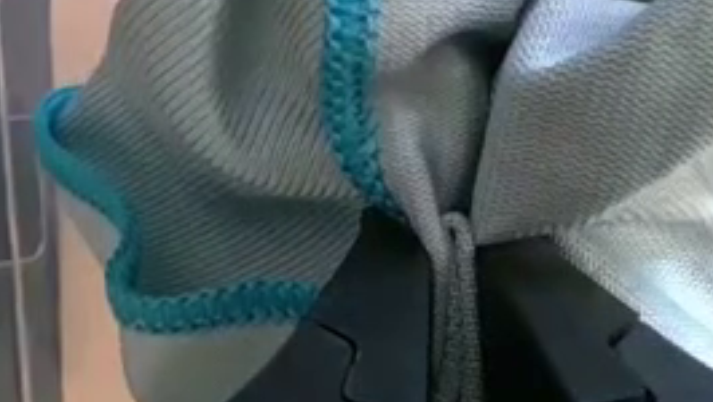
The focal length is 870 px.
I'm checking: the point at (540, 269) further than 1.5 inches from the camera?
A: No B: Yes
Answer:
B
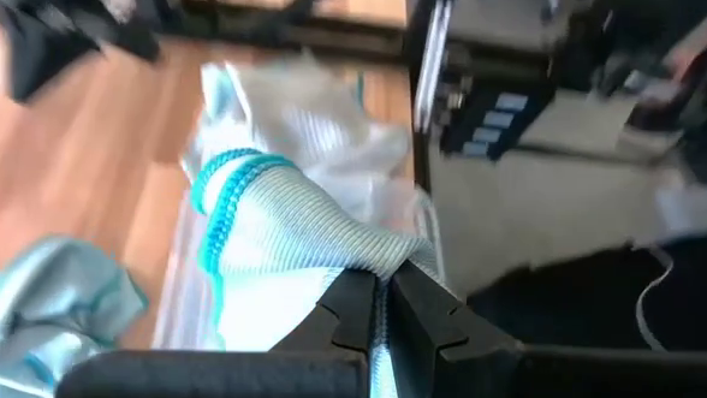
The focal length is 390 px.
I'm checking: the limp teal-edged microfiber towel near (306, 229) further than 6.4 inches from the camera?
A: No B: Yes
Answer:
A
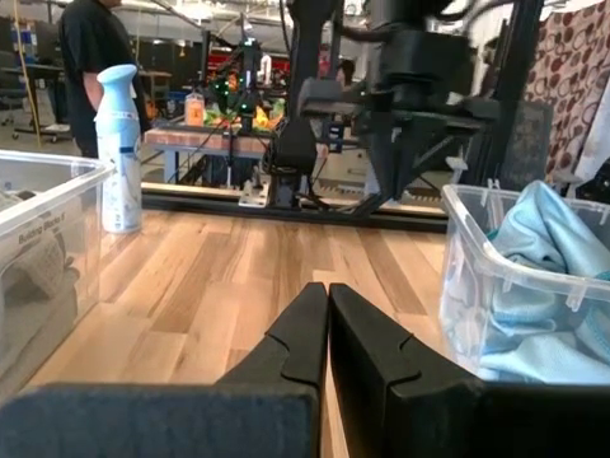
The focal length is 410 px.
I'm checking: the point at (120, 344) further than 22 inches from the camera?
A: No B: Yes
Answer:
A
